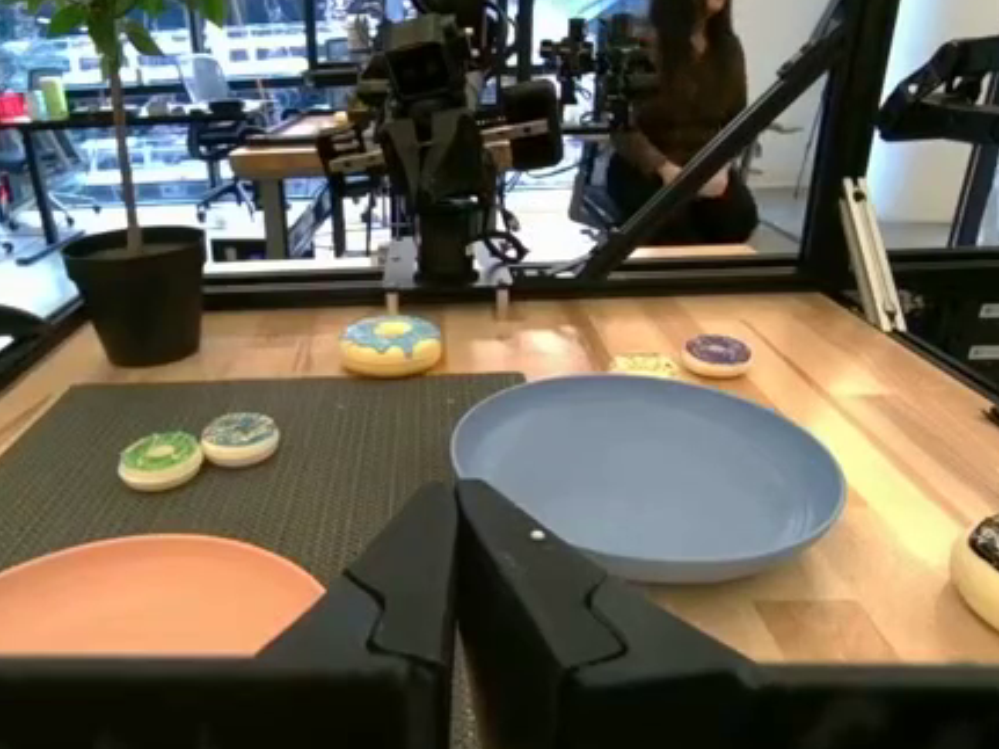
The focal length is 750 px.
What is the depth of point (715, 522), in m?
0.360
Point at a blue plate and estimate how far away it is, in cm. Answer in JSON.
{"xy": [680, 483], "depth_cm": 39.6}
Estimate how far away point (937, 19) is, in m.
2.884
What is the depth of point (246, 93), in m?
3.368
